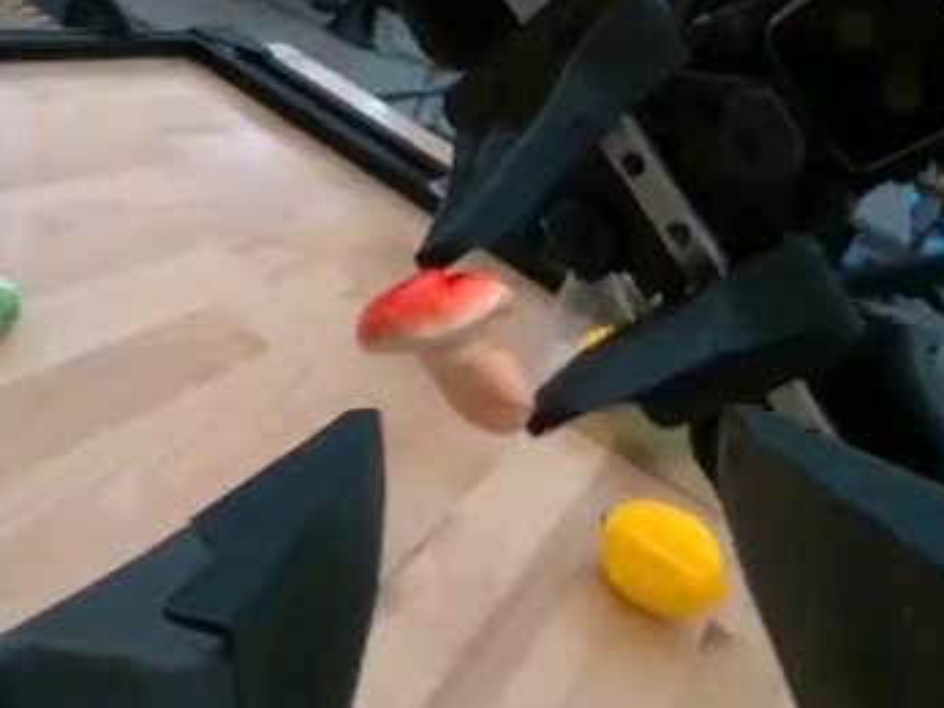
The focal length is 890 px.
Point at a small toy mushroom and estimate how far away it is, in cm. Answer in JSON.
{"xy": [423, 319], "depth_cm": 14.8}
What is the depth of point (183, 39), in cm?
83.9
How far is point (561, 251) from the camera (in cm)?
24.5
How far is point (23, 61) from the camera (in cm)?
69.7
